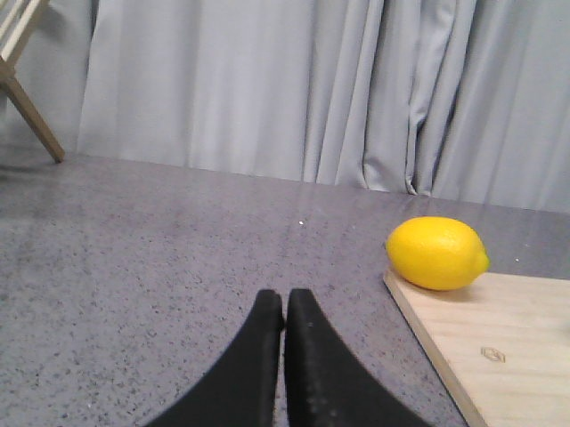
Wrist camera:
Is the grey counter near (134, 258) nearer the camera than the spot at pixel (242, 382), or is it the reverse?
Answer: The spot at pixel (242, 382).
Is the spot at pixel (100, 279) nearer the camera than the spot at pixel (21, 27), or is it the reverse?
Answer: The spot at pixel (100, 279).
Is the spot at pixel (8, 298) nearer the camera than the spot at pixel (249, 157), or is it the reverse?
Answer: The spot at pixel (8, 298).
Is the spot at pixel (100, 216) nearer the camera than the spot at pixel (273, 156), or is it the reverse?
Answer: The spot at pixel (100, 216).
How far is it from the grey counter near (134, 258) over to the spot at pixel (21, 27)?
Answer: 34.7 cm.
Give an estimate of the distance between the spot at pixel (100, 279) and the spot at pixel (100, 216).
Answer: 14.6 cm.
